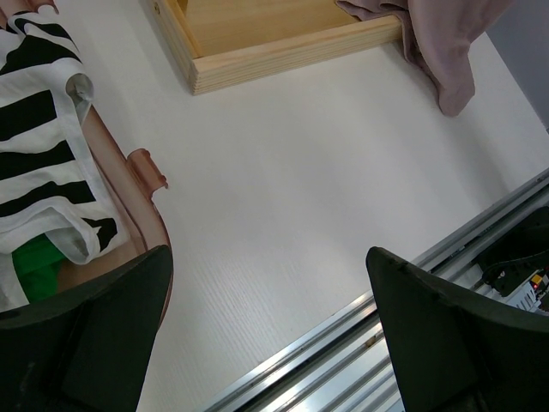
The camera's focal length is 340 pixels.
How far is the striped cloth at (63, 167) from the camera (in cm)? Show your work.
True span ≈ 17.3 cm
Endpoints: (63, 29), (63, 252)
Span in the image = 252 - 29 = 223 px
Depth = focal length · true span / span in the image = 340 · 17.3 / 223 = 26.4 cm
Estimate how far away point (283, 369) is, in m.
0.370
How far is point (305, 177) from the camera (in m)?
0.440
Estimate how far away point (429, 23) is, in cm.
48.6
